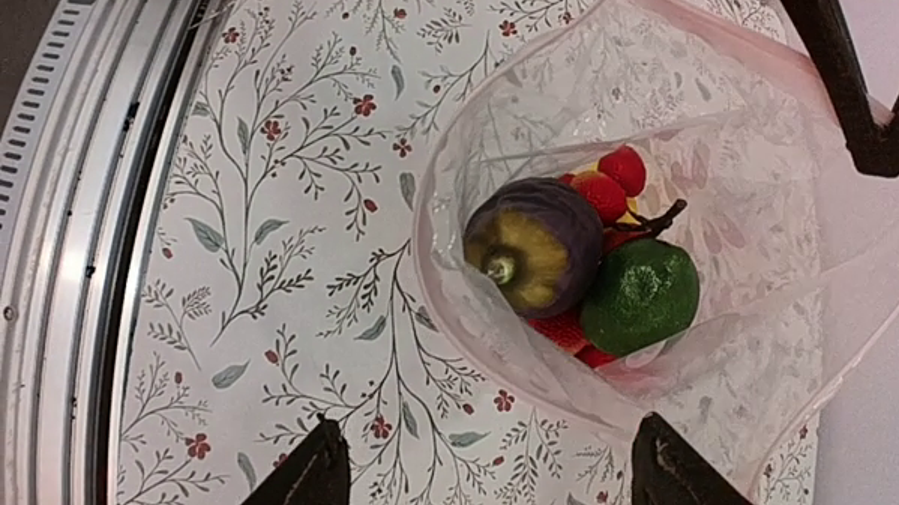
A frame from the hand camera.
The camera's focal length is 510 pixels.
Operator: is the gripper right of the round green pepper at (641, 290)
[A] Yes
[B] No
Robot: [B]
Operator: What is the depth gap between the gripper fingertips and the round green pepper at (641, 290), along the approach direction only?
[A] 27 cm
[B] 15 cm
Robot: [B]
